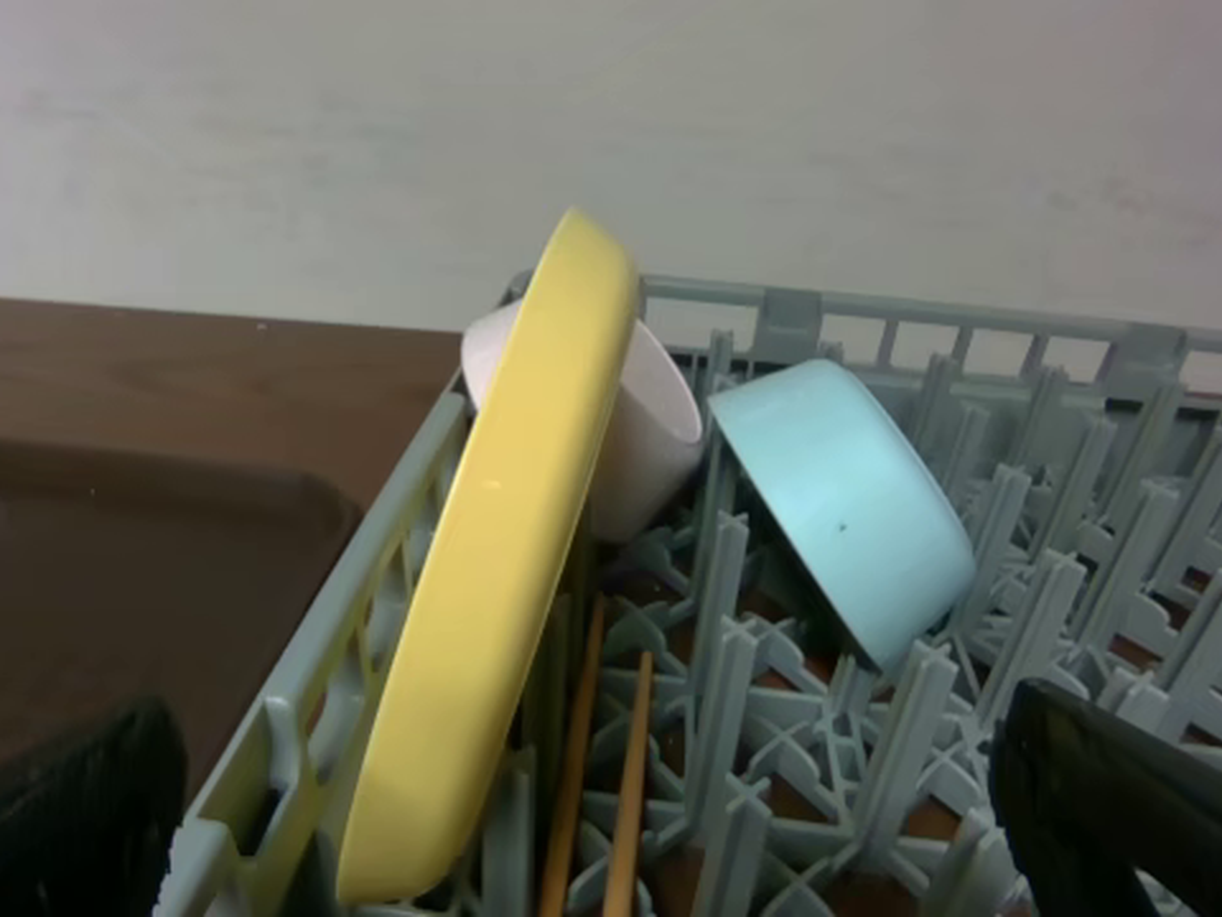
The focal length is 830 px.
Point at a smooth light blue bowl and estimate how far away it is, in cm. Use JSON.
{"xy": [849, 523], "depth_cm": 25.9}
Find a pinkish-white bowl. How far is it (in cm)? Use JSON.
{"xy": [647, 421], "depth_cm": 32.8}
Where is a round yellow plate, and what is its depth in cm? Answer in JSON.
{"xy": [495, 587], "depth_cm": 14.4}
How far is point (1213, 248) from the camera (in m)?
0.553
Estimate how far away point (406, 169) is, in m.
0.560
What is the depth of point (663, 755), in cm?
29.0
